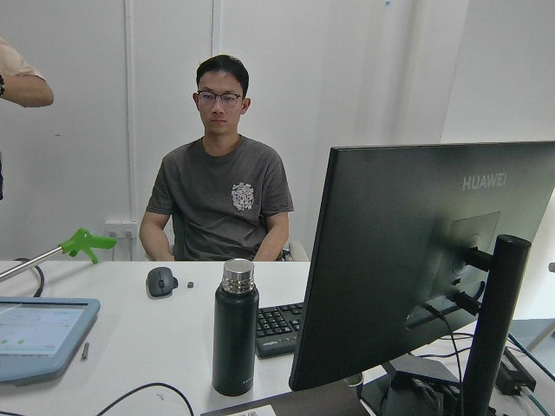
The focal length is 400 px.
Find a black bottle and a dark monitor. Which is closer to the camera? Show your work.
Black bottle: pixel (236, 307), depth ≈ 61.2 cm
Dark monitor: pixel (408, 210), depth ≈ 47.5 cm
Compare the depths: 47.5 < 61.2
Answer: dark monitor
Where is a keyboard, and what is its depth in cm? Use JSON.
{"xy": [278, 322], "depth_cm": 83.7}
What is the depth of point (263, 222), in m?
1.481
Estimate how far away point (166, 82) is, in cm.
208.6
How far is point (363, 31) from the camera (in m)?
2.175
